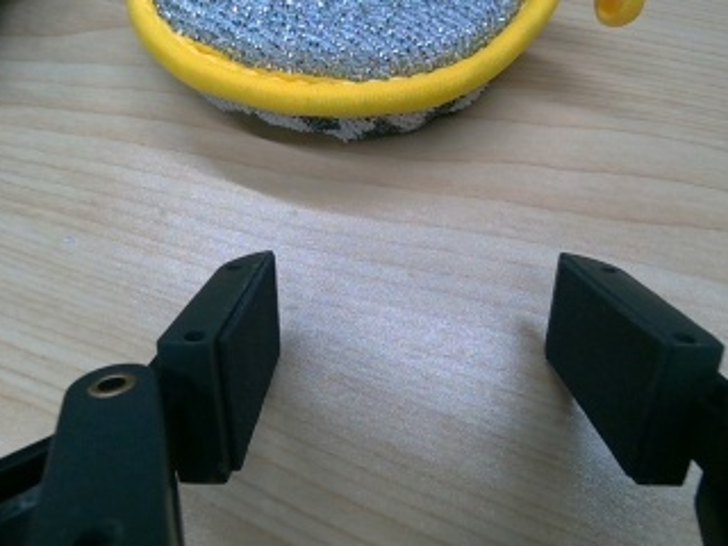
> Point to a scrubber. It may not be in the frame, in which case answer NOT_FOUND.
column 335, row 35
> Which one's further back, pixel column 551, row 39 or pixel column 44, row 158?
pixel column 551, row 39
